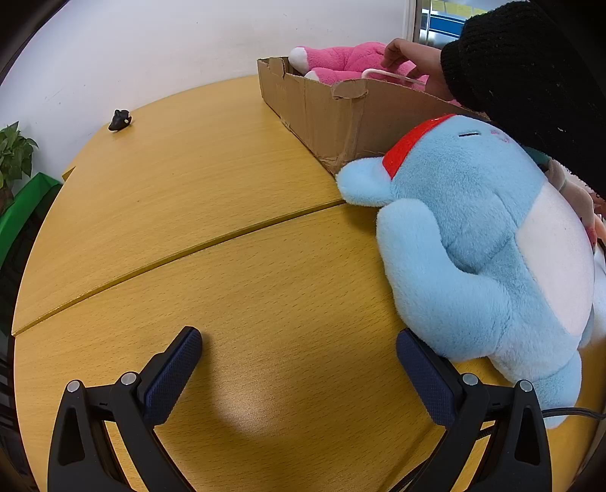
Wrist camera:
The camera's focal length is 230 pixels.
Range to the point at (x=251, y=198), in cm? 17.7 centimetres
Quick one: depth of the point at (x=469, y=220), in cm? 8.3 centimetres
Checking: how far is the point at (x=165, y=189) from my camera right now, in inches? 7.5 inches
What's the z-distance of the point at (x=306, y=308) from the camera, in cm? 12.4 centimetres
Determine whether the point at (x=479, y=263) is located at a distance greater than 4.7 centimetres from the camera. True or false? true
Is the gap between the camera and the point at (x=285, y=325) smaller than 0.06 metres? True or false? false
